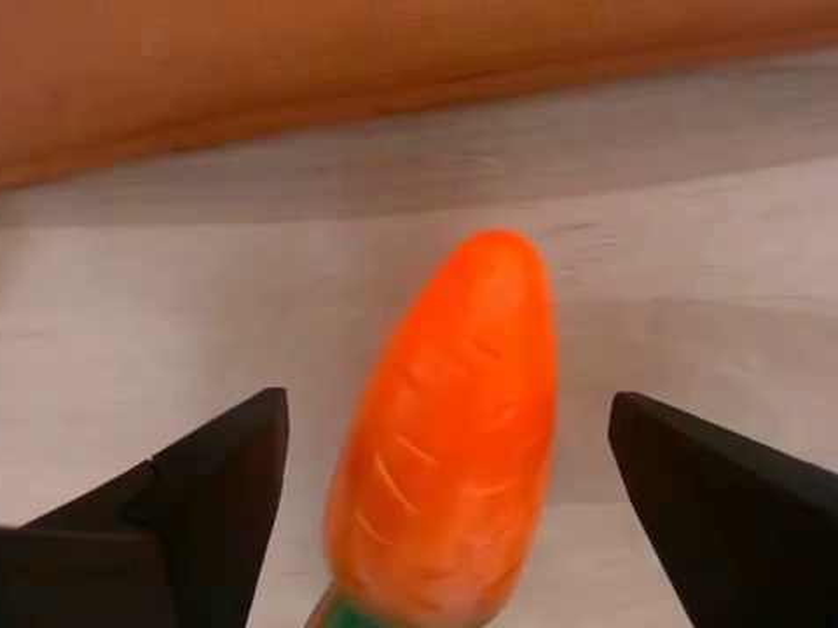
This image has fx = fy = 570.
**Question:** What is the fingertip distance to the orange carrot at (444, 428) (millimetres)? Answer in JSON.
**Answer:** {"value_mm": 12}

